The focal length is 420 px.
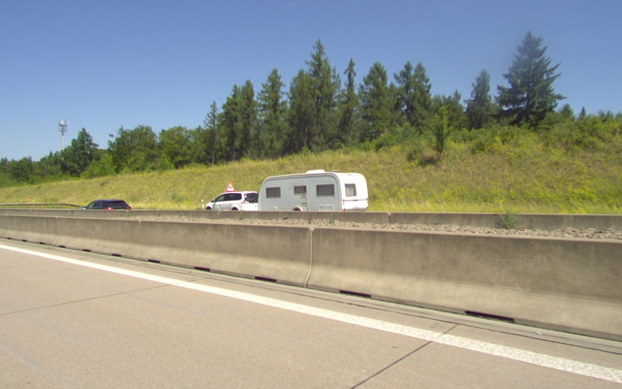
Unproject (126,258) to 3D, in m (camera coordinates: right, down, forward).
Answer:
(-4.92, 1.66, 11.21)

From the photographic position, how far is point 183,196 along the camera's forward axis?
168ft

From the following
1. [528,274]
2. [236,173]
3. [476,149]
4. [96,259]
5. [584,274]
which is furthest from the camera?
[236,173]

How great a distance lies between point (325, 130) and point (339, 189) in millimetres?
59277

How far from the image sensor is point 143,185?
63.9 meters

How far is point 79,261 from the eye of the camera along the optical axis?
36.0 ft

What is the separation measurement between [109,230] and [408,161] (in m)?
28.3

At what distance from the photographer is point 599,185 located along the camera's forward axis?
24539 millimetres

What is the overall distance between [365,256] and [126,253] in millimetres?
7450

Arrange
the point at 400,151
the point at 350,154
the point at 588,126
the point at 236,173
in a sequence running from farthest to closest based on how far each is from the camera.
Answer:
the point at 236,173 > the point at 350,154 > the point at 400,151 > the point at 588,126

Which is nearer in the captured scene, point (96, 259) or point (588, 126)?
point (96, 259)

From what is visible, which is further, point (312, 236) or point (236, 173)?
point (236, 173)

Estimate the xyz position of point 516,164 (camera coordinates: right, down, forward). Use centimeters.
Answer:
(1443, -205, 3009)

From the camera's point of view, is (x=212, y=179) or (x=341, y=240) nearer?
(x=341, y=240)

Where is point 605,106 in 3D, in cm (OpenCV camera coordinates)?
(2117, -613, 3097)

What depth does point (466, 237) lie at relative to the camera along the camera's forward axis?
18.3 feet

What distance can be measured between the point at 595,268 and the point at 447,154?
3146cm

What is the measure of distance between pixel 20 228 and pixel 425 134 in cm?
3419

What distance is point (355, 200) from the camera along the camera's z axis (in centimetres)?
2099

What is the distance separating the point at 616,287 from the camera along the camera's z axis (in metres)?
4.59

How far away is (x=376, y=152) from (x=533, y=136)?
47.8 ft

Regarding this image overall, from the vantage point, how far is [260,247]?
8081 mm

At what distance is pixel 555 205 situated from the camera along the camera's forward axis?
81.4 feet
